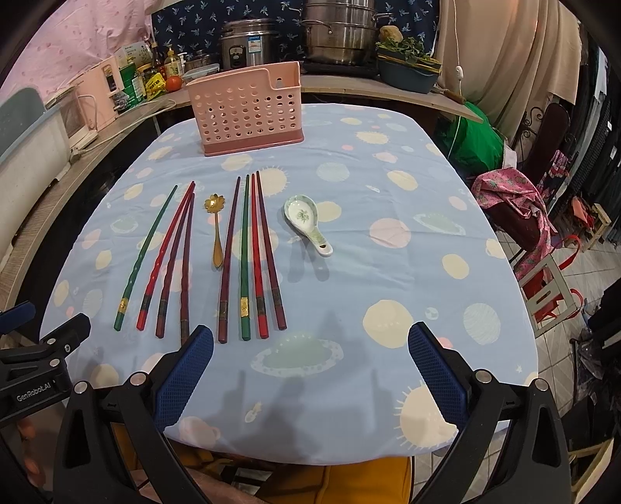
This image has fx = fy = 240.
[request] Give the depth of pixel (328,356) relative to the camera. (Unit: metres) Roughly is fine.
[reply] around 0.19 meters
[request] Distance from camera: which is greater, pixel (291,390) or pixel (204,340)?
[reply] pixel (291,390)
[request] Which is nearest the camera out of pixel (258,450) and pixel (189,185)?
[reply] pixel (258,450)
